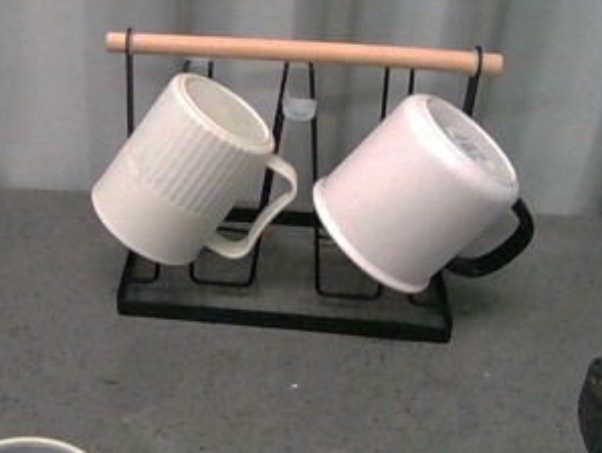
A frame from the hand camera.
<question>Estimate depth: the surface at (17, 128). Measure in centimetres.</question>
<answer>Roughly 65.2 centimetres.</answer>
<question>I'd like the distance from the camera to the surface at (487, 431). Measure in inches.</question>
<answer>Roughly 19.3 inches.</answer>
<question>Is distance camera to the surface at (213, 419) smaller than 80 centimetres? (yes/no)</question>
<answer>Yes.</answer>
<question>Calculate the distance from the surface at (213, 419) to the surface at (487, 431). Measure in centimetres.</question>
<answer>Roughly 15.9 centimetres.</answer>
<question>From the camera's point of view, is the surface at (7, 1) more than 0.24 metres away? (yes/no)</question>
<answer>Yes.</answer>
